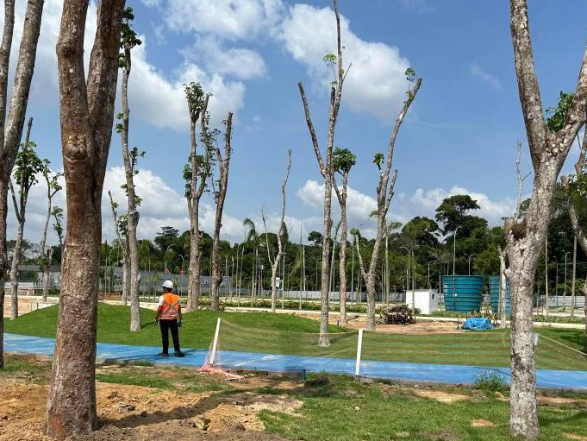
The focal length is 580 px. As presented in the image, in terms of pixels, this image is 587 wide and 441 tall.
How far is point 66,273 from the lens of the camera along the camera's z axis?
18.4 ft

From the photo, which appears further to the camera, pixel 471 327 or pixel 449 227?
pixel 449 227

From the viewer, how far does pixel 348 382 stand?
963 centimetres

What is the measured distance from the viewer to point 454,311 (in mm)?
39686

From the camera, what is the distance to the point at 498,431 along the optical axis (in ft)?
21.6

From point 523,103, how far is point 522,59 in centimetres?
53

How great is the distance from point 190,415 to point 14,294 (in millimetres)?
20132

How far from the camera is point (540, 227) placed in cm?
632

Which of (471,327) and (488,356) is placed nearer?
(488,356)

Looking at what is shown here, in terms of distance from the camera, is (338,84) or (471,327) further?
(471,327)

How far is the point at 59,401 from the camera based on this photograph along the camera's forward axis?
215 inches

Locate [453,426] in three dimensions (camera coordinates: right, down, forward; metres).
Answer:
(1.93, 2.48, 6.93)

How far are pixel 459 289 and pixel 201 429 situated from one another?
34.7m

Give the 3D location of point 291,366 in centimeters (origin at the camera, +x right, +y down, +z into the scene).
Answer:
(-3, 294, 1172)

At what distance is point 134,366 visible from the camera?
449 inches

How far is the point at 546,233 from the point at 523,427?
215 cm

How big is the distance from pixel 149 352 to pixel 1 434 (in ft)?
28.2

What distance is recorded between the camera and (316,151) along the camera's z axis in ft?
54.8

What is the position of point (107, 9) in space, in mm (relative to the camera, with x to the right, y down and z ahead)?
(-1851, -2093, 5842)

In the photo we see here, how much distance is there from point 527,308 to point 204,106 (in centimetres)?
2294

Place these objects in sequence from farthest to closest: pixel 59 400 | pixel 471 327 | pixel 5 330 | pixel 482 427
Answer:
pixel 471 327 → pixel 5 330 → pixel 482 427 → pixel 59 400

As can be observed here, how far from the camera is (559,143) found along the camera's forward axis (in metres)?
6.38

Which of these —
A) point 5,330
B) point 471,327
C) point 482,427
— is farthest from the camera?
point 471,327
